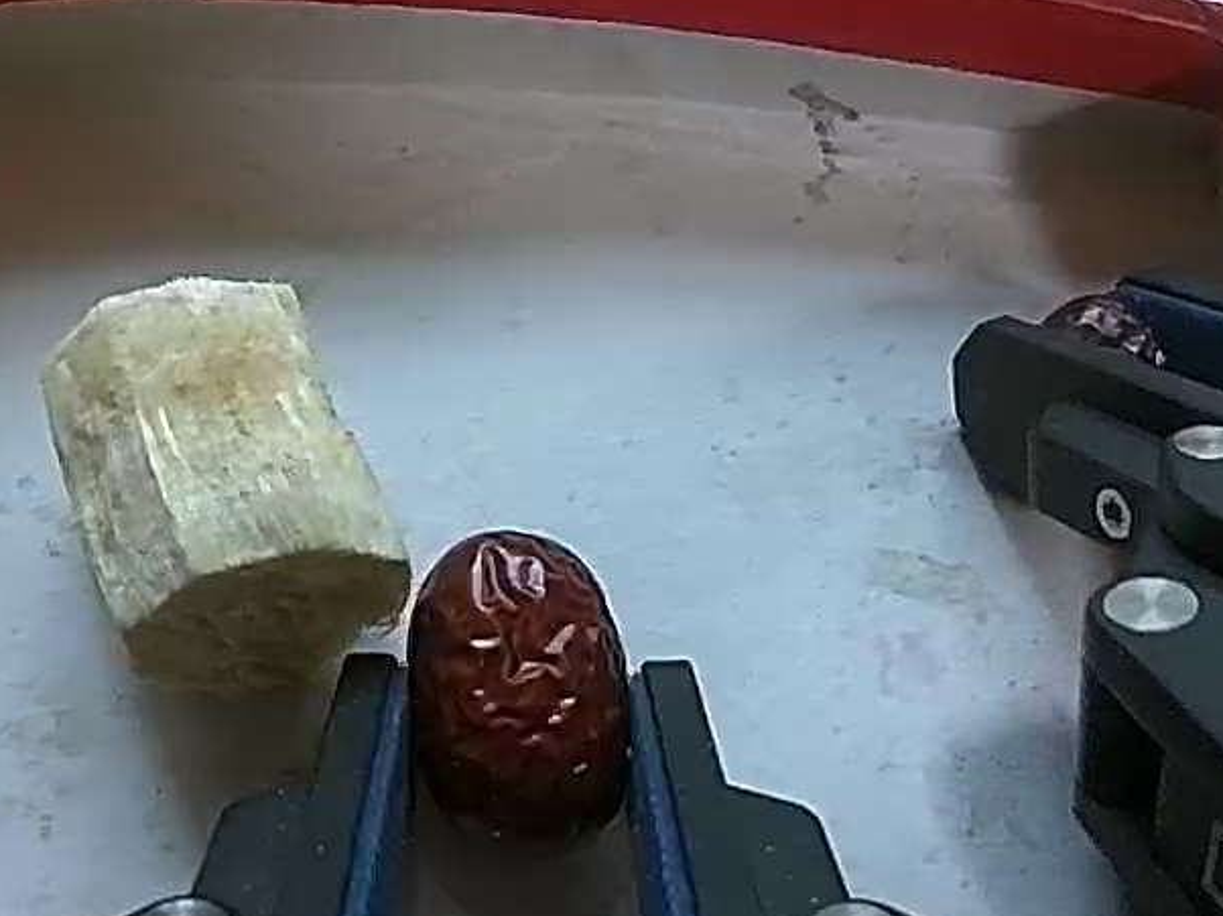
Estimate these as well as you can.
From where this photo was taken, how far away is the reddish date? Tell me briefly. Close to 11.3 cm.
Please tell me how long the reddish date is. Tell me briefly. It measures roughly 3.0 cm.
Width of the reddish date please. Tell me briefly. The reddish date: about 2.1 cm.
